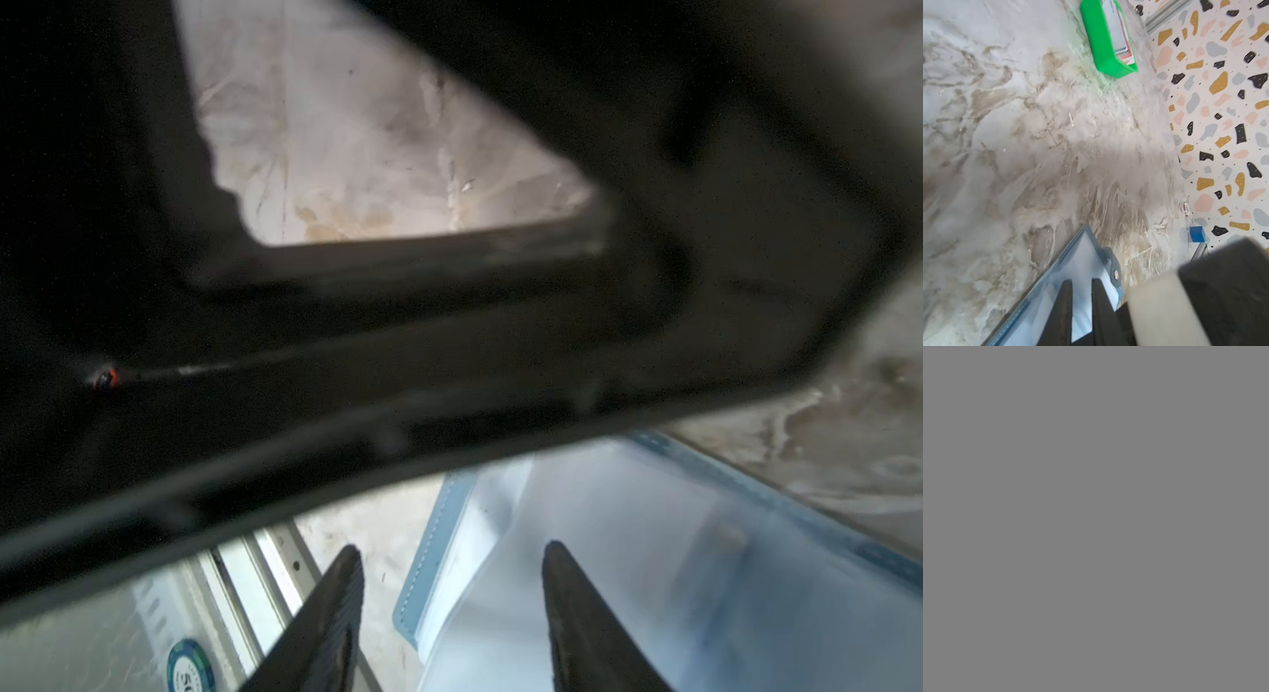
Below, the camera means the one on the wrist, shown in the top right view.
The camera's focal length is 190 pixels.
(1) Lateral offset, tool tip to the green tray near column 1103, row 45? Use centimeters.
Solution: right: 3.5
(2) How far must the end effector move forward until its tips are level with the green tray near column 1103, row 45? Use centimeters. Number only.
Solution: 31.6
